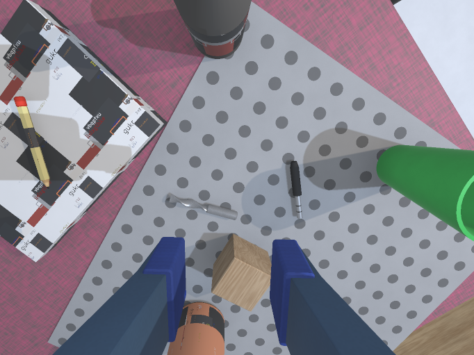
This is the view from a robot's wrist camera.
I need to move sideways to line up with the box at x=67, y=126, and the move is 159 millimetres to the left.
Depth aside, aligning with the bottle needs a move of 9 millimetres to the left and 119 millimetres up.
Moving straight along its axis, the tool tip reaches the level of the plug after 178 millimetres.
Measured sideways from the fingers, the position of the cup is 162 millimetres to the right.
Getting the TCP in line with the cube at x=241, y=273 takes 13 millimetres to the right and 103 millimetres down.
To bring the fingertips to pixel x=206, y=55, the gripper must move 23 millimetres to the left, 118 millimetres up and 174 millimetres forward.
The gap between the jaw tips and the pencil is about 240 millimetres.
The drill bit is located 186 millimetres from the end effector's fingertips.
